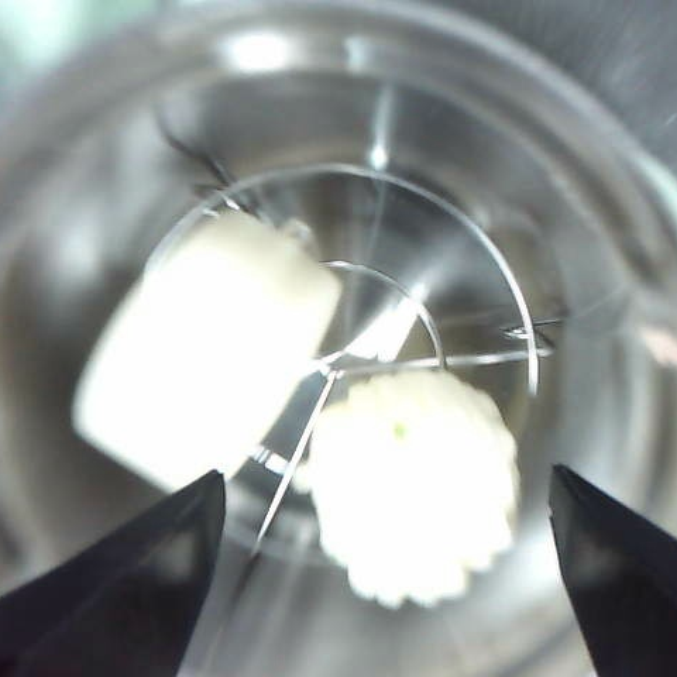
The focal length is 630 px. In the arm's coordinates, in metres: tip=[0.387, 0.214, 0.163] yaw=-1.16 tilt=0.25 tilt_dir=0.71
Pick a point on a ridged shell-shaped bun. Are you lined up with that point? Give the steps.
Ridged shell-shaped bun: at (413, 483)
Going straight down, the gripper lands at: (396, 457)
Offset right in the picture ≈ 0.003 m
Offset up in the picture ≈ -0.005 m
Picture right, in the arm's axes = (cos(yaw), sin(yaw)) = (cos(-1.16), sin(-1.16)) = (0.399, -0.917)
Picture up, in the arm's axes = (-sin(yaw), cos(yaw)) = (0.917, 0.399)
Move = offset right × picture right + offset up × picture up = 0.003 × (0.399, -0.917) + (-0.005) × (0.917, 0.399) = (-0.003, -0.005) m
Goal = tip + move = (0.387, 0.214) + (-0.003, -0.005) = (0.384, 0.209) m
Distance to move = √((-0.003)² + (-0.005)²) = 0.006 m
Lined up (within 0.02 m)? 0.006 < 0.02, so yes
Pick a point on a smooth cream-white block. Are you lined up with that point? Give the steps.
Smooth cream-white block: at (206, 346)
Going straight down, the gripper lands at: (396, 457)
Offset right in the picture ≈ -0.039 m
Offset up in the picture ≈ 0.027 m
Picture right, in the arm's axes = (cos(yaw), sin(yaw)) = (cos(-1.16), sin(-1.16)) = (0.399, -0.917)
Picture up, in the arm's axes = (-sin(yaw), cos(yaw)) = (0.917, 0.399)
Move = offset right × picture right + offset up × picture up = -0.039 × (0.399, -0.917) + 0.027 × (0.917, 0.399) = (0.009, 0.047) m
Goal = tip + move = (0.387, 0.214) + (0.009, 0.047) = (0.396, 0.261) m
Distance to move = √(0.009² + 0.047²) = 0.048 m
Lined up (within 0.02 m)? 0.048 ≥ 0.02, so no
